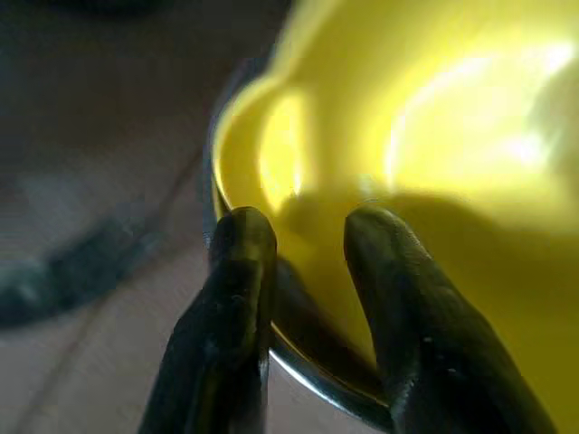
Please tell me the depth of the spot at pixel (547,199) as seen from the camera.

12 centimetres

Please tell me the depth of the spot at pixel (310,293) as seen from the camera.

11 centimetres

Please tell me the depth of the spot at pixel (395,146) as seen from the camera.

13 centimetres

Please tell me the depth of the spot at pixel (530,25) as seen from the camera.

11 centimetres

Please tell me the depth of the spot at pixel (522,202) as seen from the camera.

12 centimetres

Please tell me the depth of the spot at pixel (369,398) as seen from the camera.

8 centimetres

